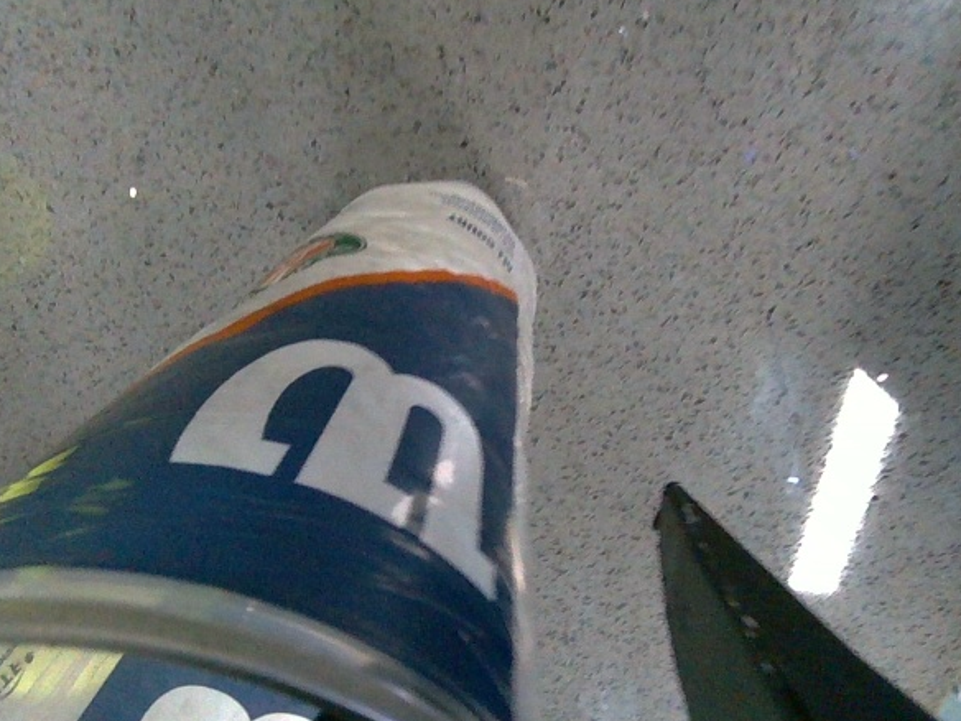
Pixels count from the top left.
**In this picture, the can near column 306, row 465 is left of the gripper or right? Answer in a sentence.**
To center on the can near column 306, row 465, the arm must translate left.

